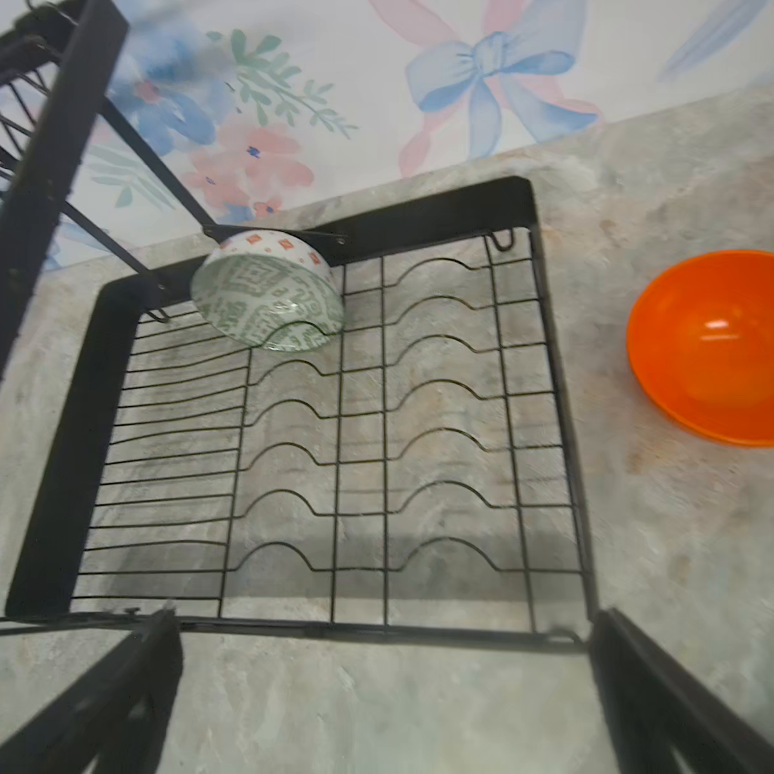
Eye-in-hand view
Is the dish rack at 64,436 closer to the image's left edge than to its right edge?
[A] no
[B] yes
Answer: [B]
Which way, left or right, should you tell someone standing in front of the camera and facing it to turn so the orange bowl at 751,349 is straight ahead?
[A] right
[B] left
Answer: [B]
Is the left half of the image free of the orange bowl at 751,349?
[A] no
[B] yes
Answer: [B]
